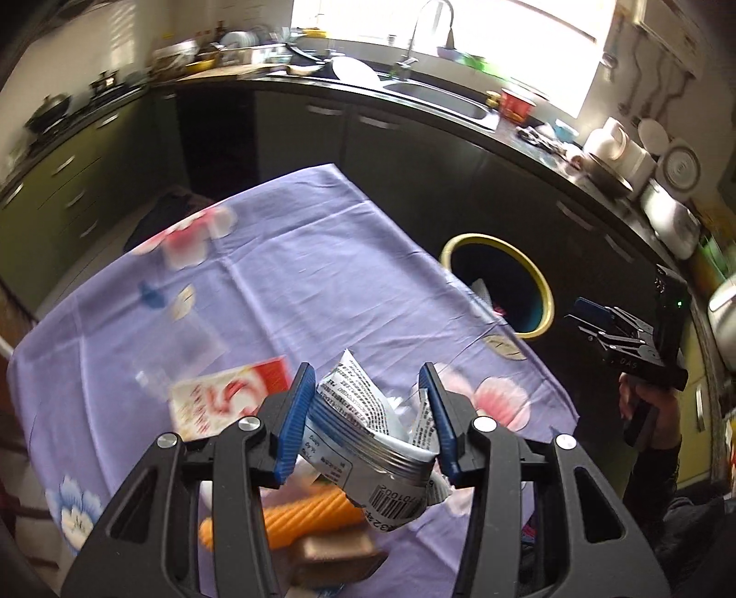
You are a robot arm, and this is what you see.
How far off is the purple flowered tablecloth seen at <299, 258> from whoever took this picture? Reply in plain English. 13.7 inches from the camera.
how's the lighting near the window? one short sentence The window is blown out by bright light coming in.
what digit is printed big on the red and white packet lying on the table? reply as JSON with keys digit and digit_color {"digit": 5, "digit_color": "red"}
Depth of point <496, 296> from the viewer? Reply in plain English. About 22.8 inches from the camera.
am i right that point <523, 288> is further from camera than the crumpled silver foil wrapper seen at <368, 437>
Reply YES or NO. YES
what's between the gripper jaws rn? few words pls a crumpled printed wrapper
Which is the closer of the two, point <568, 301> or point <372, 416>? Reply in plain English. Point <372, 416> is in front.
